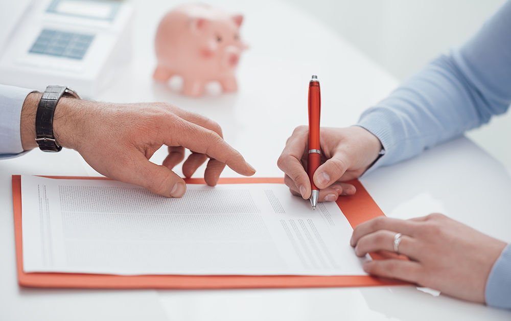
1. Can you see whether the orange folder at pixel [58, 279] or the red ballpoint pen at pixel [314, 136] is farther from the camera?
It's the red ballpoint pen.
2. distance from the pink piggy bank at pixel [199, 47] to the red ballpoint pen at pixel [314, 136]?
About 24.9 cm.
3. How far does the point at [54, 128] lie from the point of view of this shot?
Depth: 68.7 cm.
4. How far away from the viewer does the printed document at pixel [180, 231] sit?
About 62.4 cm from the camera.
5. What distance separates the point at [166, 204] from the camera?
About 66.6 cm from the camera.
